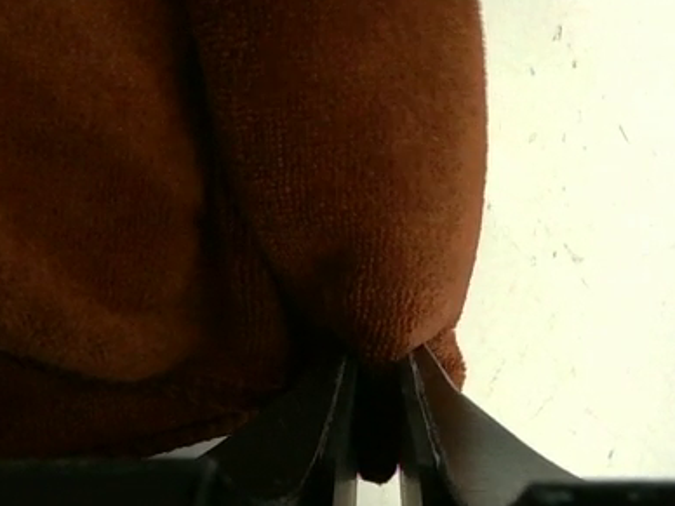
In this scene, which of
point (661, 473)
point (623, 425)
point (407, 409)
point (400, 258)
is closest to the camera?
point (407, 409)

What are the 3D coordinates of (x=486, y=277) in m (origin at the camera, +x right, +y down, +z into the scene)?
(0.049, 0.008, 0.224)

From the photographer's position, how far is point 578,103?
249mm

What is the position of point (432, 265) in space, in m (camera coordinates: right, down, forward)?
(0.018, 0.002, 0.128)

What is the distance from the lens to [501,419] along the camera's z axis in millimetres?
94

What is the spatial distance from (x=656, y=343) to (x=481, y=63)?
23.6 cm

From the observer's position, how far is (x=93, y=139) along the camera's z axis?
0.123 m

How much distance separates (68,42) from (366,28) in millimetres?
51

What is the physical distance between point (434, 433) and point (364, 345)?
0.119ft

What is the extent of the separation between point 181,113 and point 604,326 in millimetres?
214

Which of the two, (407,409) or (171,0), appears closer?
(407,409)

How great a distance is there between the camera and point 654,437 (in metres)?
0.335

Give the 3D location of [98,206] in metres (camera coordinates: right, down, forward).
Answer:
(-0.043, -0.008, 0.126)

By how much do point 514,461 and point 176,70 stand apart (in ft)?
0.314

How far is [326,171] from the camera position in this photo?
12.6 centimetres

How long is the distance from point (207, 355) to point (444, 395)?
5.5 cm

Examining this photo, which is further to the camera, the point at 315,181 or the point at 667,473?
the point at 667,473

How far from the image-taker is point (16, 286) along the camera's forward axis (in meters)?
0.113

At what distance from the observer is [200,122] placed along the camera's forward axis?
0.450 feet

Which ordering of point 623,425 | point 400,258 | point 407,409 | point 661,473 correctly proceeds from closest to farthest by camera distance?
point 407,409
point 400,258
point 623,425
point 661,473

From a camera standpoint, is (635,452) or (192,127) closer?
(192,127)

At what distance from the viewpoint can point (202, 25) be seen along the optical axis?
129mm

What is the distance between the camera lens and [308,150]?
0.126 m
